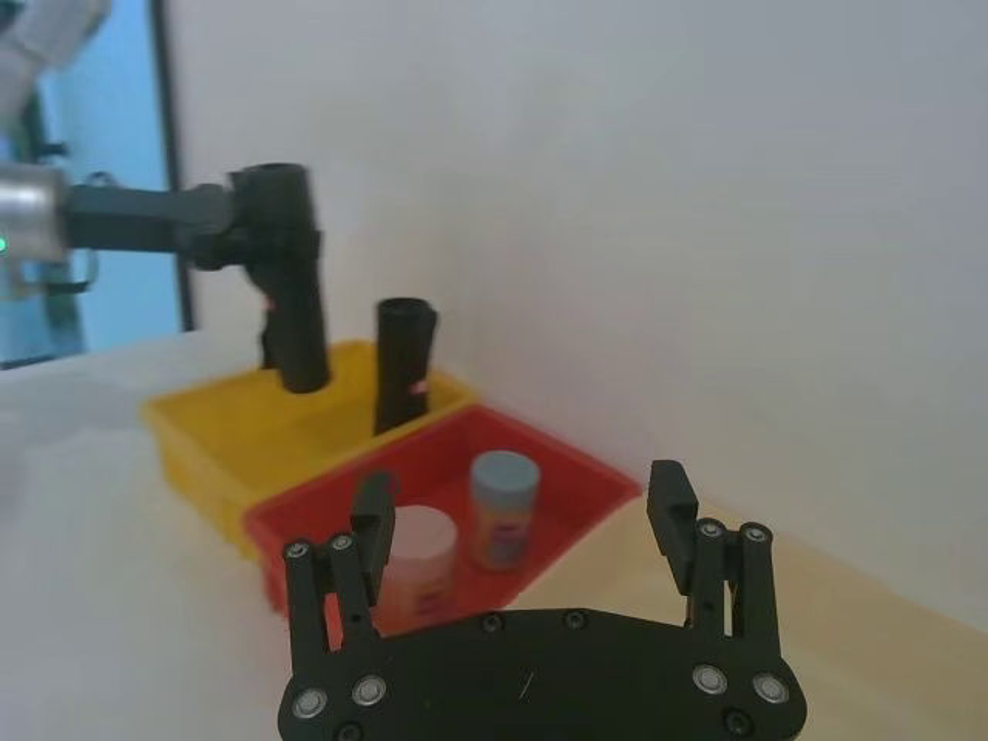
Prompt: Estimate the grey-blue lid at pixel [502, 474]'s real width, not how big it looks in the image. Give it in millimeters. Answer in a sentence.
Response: The real-world width of the grey-blue lid at pixel [502, 474] is close to 49 millimeters.

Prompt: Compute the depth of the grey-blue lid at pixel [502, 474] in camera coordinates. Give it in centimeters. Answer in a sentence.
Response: From where the picture was taken, the grey-blue lid at pixel [502, 474] is about 44.1 centimeters away.

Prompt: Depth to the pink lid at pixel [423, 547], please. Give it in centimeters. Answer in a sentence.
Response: The estimated depth of the pink lid at pixel [423, 547] from the camera is 36.4 centimeters.

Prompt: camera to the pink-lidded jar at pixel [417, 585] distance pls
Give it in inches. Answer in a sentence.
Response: From the viewpoint of this photo, the pink-lidded jar at pixel [417, 585] is 14.3 inches away.

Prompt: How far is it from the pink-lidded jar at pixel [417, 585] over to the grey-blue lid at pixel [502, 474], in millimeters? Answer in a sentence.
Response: A straight line from the pink-lidded jar at pixel [417, 585] to the grey-blue lid at pixel [502, 474] would be 107 millimeters long.

